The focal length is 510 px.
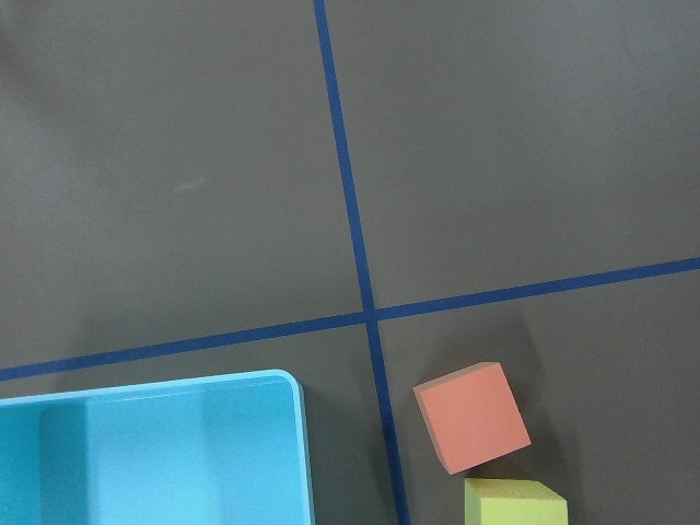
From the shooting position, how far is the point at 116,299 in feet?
1.475

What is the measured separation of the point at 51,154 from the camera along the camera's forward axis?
0.473m

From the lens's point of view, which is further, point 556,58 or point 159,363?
point 556,58

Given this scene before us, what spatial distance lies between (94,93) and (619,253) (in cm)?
50.6

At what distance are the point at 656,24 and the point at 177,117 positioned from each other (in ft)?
1.524

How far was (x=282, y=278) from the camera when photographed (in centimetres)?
45.0

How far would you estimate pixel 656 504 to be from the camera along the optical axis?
41.4 cm

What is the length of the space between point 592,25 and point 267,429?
479 mm

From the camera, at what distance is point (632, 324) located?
0.438m

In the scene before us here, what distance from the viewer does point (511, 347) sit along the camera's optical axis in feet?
1.433

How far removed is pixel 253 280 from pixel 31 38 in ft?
1.079

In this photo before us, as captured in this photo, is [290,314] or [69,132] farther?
[69,132]

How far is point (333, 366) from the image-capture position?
0.437 m

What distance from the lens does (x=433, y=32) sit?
48.6cm

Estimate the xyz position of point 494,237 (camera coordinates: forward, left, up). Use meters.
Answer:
(0.452, -0.129, 0.024)

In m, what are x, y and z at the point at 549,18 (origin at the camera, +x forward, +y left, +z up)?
(0.486, -0.192, 0.237)

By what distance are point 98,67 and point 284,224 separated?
0.789 ft

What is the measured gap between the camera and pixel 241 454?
42.6 cm

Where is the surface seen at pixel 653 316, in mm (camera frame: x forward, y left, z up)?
(439, -263, -45)

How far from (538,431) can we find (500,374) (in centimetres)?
8.7

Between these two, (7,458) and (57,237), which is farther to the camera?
(57,237)
